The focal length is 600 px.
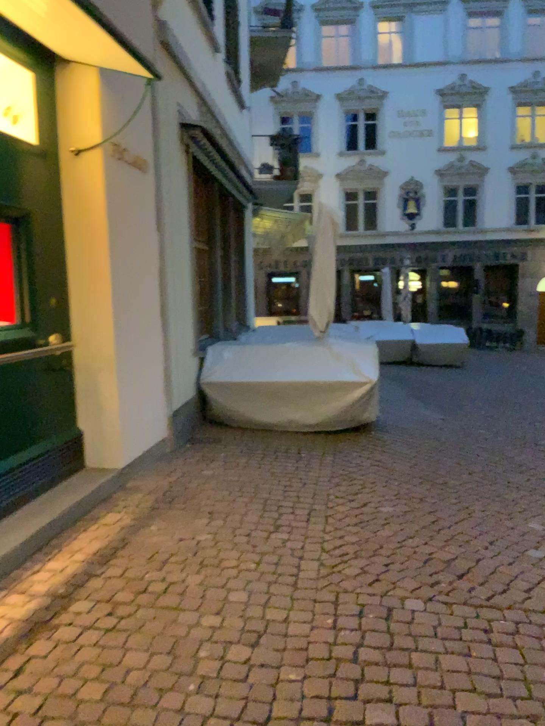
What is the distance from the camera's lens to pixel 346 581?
2949 mm

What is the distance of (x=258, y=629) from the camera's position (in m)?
2.50

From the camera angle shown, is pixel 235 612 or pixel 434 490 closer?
pixel 235 612

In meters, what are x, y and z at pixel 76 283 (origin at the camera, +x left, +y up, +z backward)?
(1.36, 0.50, -4.23)

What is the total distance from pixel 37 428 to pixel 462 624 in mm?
2639

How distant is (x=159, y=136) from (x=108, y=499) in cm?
285

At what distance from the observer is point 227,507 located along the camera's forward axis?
155 inches

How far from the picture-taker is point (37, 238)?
3.77 meters

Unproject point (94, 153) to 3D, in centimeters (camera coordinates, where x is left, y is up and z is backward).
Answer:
(122, 139, -416)

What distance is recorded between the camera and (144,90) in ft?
15.1

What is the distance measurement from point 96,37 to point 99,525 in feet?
9.13

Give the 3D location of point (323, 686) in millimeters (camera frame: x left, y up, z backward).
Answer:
(-187, -1188, -2166)

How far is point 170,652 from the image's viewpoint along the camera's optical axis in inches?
91.5

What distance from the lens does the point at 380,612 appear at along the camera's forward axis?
266 centimetres

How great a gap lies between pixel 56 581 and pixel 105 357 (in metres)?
1.82

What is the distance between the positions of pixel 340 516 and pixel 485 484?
1.35 meters

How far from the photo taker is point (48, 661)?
225cm

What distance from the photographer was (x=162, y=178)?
493 centimetres

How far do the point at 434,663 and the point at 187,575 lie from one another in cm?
123
